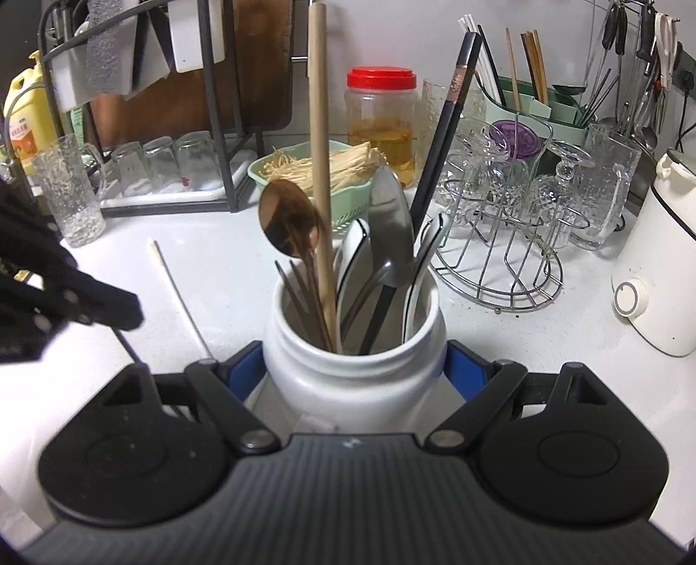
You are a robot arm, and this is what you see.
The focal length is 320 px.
<question>Who is nearer to the camera, pixel (409,126) or pixel (474,364)? Tell me briefly.</question>
<answer>I'd say pixel (474,364).</answer>
<question>Would you say pixel (241,367) sits under 16 cm away from the camera? Reply YES or NO.</question>
<answer>YES</answer>
<question>If you measured straight from pixel (509,460) to pixel (474,364) with a ruler, what would you get? Tell me briefly.</question>
<answer>Just about 5.9 cm.</answer>
<question>Pixel (419,303) closer than pixel (509,460)? Reply YES or NO.</question>
<answer>NO</answer>
<question>For pixel (124,128) and pixel (331,408), which is farther from the camera? Tell me briefly.</question>
<answer>Pixel (124,128) is further away.</answer>
